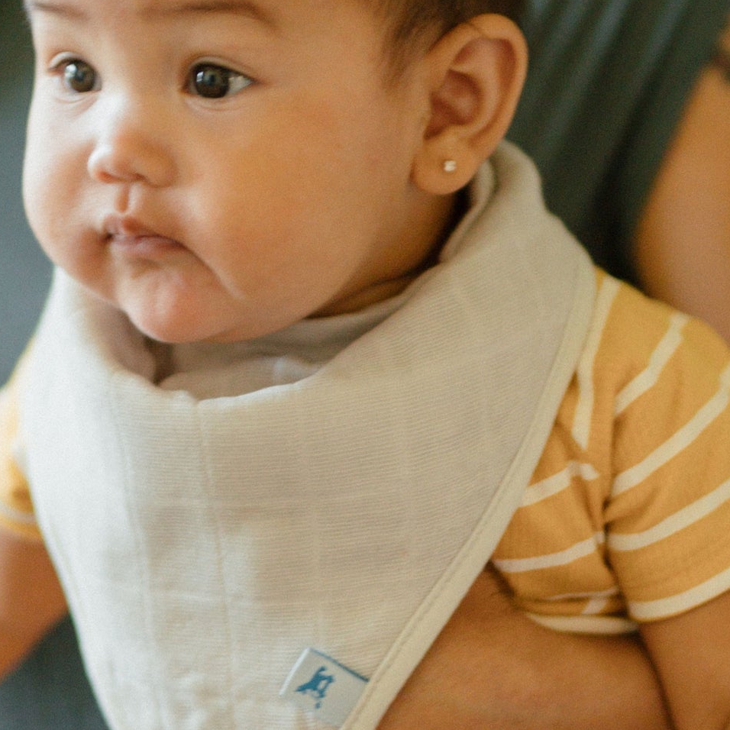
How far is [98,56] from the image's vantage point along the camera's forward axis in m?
0.56

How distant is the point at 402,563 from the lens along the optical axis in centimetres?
62

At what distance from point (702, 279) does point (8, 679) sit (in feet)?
1.40

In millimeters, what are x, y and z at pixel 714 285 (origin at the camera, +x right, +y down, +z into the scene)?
(164, -38, 788)

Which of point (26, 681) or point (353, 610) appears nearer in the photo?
point (353, 610)

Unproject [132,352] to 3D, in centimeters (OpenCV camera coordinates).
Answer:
(-9, 0, 65)

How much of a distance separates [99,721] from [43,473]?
0.87 ft

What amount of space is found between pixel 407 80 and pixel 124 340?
156 mm

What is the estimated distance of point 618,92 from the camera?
827 millimetres

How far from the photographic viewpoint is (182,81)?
1.81 ft

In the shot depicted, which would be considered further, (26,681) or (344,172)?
(26,681)

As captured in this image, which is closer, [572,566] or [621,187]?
[572,566]

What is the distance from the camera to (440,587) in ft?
2.05

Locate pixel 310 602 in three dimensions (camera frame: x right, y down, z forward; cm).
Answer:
(-2, 9, 62)

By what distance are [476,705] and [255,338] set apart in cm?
16

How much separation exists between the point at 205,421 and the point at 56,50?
0.15 metres

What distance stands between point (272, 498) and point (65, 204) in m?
0.13

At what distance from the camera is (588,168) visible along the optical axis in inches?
32.4

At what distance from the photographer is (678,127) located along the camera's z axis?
810 mm

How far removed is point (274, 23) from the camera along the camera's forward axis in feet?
1.79

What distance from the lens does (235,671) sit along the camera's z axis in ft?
2.05
